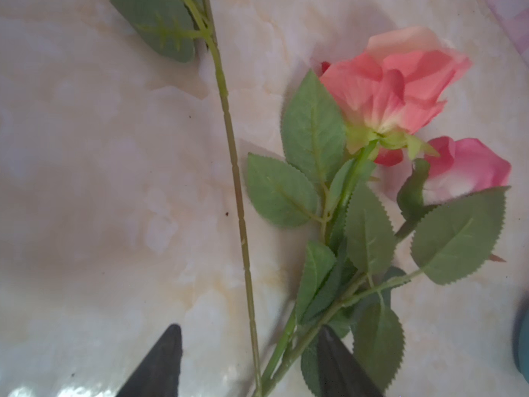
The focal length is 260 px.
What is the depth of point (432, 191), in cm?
15.3
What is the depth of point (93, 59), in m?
0.117
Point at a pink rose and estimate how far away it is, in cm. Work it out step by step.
Pixel: (387, 86)
Endpoints: (381, 34), (418, 129)
Size in the image = sqrt((418 - 381)^2 + (129 - 34)^2) = 102 px
True size: about 5.5 cm
Distance = focal length * true size / size in the image = 260 * 5.5 / 102 = 14.0 cm
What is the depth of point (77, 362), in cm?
11.6
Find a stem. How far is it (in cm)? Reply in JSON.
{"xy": [215, 48], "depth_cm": 13.2}
